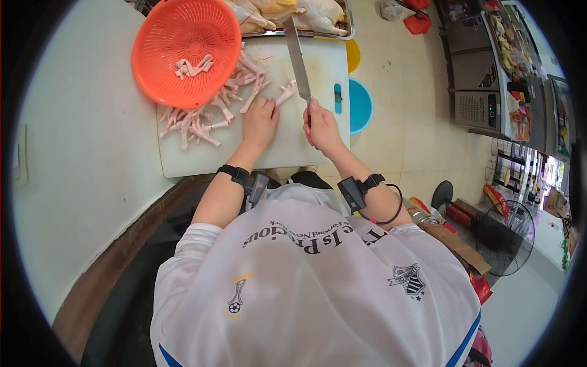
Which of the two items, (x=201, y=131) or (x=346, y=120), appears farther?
(x=346, y=120)

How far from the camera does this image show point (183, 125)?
1.387 ft

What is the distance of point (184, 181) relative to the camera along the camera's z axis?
0.67m

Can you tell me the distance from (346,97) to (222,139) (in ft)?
1.29

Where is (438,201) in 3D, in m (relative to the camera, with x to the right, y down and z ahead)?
(1.824, 0.216, 1.912)

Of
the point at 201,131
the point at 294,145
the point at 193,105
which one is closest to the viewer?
the point at 193,105

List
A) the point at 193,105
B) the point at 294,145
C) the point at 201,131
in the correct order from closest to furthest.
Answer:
1. the point at 193,105
2. the point at 201,131
3. the point at 294,145

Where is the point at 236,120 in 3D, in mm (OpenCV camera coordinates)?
(-175, -184, 498)

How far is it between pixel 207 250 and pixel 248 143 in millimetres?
264

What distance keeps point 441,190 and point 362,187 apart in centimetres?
228.1

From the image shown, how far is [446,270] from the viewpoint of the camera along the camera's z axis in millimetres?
179

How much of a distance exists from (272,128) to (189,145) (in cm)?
25.5

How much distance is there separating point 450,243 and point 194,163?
4.594 feet

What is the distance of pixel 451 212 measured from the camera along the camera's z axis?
74.82 inches

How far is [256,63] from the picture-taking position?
17.79 inches

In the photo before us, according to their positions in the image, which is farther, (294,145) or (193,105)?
(294,145)

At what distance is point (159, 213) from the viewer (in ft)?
1.52

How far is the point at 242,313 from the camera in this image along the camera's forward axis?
15.6 cm

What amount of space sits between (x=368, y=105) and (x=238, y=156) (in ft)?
3.14

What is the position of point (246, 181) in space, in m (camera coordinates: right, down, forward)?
(-0.115, -0.005, 0.408)

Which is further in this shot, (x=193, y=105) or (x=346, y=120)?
(x=346, y=120)

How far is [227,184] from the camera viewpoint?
366mm

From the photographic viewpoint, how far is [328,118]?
39.4cm
